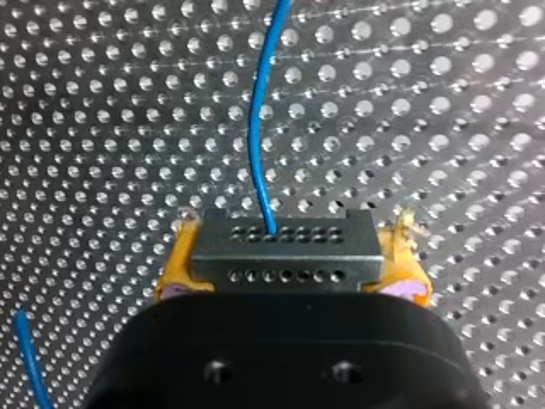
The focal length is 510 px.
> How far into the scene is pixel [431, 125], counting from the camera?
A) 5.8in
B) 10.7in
B
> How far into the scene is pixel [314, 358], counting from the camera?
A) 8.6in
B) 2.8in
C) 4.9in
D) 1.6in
B
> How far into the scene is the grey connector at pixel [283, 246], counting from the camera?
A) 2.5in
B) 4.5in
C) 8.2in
B
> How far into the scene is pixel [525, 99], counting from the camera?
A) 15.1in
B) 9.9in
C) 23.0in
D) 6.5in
B
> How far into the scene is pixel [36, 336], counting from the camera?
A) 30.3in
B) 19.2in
B
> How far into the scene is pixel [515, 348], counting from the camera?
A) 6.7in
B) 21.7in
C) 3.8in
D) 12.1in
D
